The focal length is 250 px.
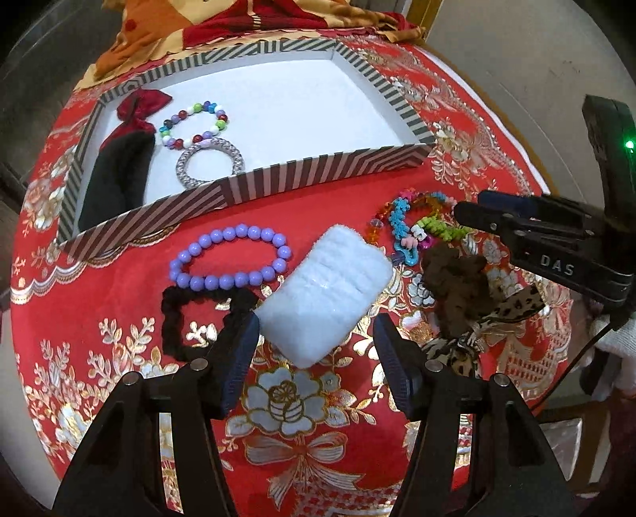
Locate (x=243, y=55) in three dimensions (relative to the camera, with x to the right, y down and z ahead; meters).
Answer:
(-0.091, -0.263, 0.222)

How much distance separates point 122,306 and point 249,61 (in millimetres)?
314

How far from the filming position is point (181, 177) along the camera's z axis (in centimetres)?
16.5

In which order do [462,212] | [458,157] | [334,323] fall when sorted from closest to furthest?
[334,323], [462,212], [458,157]

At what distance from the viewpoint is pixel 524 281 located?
0.189m

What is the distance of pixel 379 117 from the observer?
229 mm

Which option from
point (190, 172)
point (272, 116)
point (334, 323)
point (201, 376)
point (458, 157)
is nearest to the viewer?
point (201, 376)

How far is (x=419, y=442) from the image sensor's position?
4.7cm

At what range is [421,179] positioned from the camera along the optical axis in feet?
0.684

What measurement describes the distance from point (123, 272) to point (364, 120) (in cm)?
26.4

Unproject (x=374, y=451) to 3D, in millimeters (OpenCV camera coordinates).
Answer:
(42, 133, 129)

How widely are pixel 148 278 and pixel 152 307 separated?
21mm

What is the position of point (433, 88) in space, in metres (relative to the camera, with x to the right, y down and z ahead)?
(0.189, -0.275, 0.286)

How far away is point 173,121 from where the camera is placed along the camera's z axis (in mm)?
189

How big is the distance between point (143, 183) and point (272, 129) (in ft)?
0.413

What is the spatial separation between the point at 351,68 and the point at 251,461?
40.8 centimetres

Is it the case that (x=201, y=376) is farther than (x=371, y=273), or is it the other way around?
(x=371, y=273)

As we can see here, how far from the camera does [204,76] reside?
0.226 metres

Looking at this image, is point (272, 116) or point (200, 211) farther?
point (272, 116)

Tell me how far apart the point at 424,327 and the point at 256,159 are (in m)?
0.186

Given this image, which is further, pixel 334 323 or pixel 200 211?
pixel 200 211

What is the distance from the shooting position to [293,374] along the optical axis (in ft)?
0.467

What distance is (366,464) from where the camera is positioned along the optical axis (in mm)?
125
